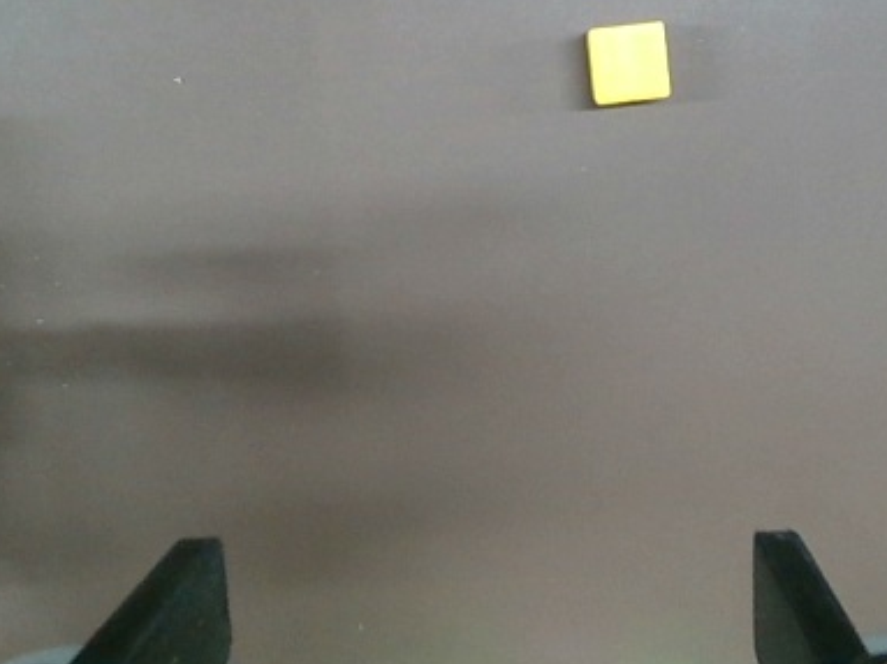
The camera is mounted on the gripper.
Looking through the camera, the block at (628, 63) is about 598 millimetres away.
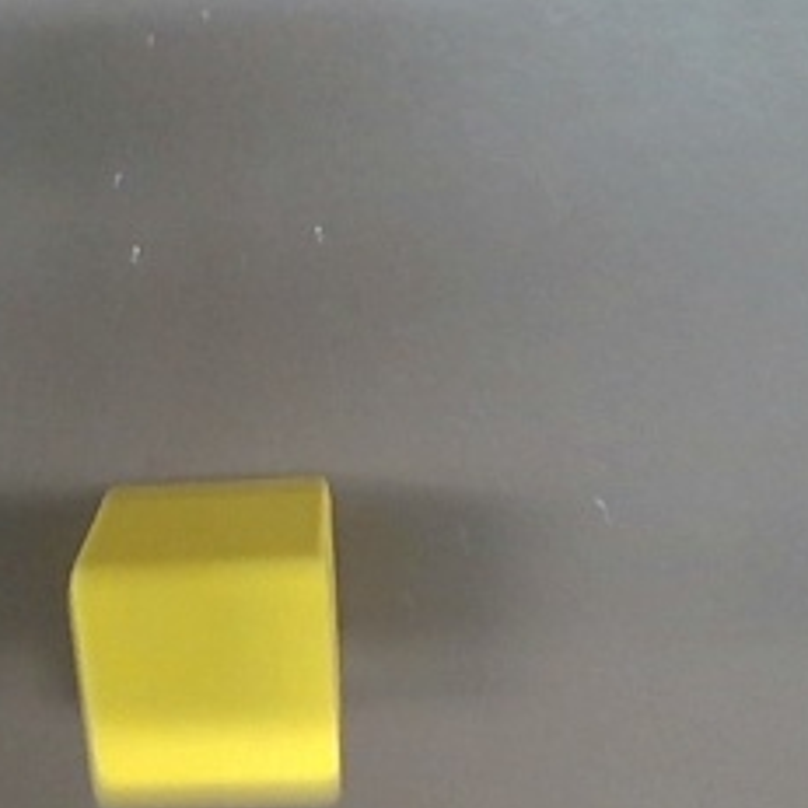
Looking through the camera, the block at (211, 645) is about 267 millimetres away.
